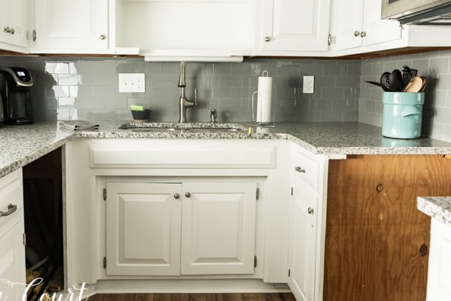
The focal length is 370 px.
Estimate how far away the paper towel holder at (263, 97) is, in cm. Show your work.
Endpoints: (262, 71), (262, 124)
Physical size ≈ 36.8 cm
Size in the image = 124 - 71 = 53 px
Depth = focal length * physical size / size in the image = 370 * 36.8 / 53 = 256.9 cm
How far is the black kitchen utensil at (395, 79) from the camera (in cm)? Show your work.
Endpoints: (395, 69), (397, 91)
Physical size ≈ 11.0 cm
Size in the image = sqrt((397 - 395)^2 + (91 - 69)^2) = 22 px
Depth = focal length * physical size / size in the image = 370 * 11.0 / 22 = 185.0 cm
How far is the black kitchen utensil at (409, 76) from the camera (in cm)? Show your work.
Endpoints: (405, 64), (405, 87)
Physical size ≈ 11.0 cm
Size in the image = 87 - 64 = 23 px
Depth = focal length * physical size / size in the image = 370 * 11.0 / 23 = 177.0 cm
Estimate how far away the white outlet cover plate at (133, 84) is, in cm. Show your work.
Endpoints: (118, 82), (145, 82)
Physical size ≈ 18.6 cm
Size in the image = 145 - 118 = 27 px
Depth = focal length * physical size / size in the image = 370 * 18.6 / 27 = 254.9 cm
